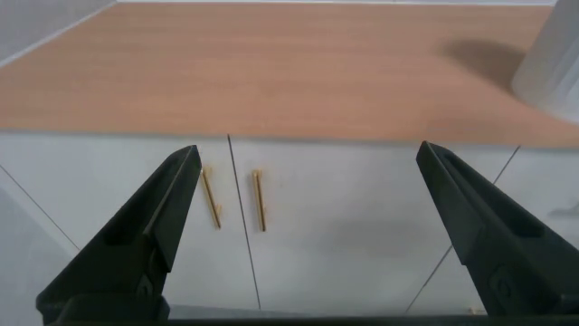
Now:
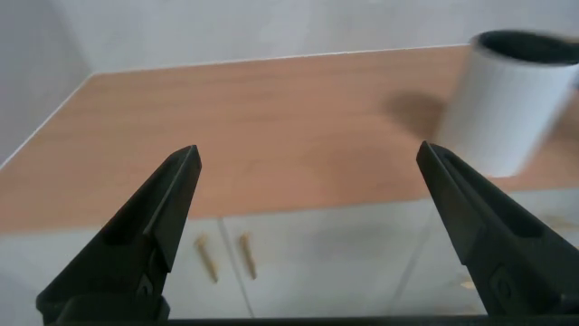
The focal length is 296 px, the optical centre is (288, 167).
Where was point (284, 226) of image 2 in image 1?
[307, 165]
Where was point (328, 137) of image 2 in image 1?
[373, 70]
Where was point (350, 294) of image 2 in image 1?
[372, 276]
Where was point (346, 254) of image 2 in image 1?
[378, 218]
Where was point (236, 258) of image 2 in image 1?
[245, 204]
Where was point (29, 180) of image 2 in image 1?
[20, 81]
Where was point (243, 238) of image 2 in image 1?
[256, 175]
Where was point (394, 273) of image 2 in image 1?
[430, 255]
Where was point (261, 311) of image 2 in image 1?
[267, 281]
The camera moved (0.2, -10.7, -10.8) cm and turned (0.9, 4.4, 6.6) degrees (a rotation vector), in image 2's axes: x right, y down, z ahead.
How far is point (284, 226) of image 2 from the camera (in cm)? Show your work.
Match in image 1: (307, 165)
Lens distortion: small
Corrected for the turn = (307, 165) rotated by (-0.9, -4.4, -6.6) degrees = (284, 169)
Shift in y = 169 − 226 = -57 px
Pixels from centre = 169 − 167 = 2 px
Depth = (focal length × move down − pixels from centre × move ahead) ÷ shift = (296 × (-10.7) − 2 × (-10.8)) ÷ (-57) = (-3167.2 − (-21.6)) ÷ (-57) = -3145.6 ÷ (-57) = 55.2 cm
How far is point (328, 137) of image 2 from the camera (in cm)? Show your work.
Match in image 1: (373, 70)
Lens distortion: small
Corrected for the turn = (373, 70) rotated by (-0.9, -4.4, -6.6) degrees = (337, 69)
Shift in y = 69 − 137 = -68 px
Pixels from centre = 69 − 167 = -98 px
Depth = (focal length × move down − pixels from centre × move ahead) ÷ shift = (296 × (-10.7) − (-98) × (-10.8)) ÷ (-68) = (-3167.2 − 1058.4) ÷ (-68) = -4225.6 ÷ (-68) = 62.1 cm
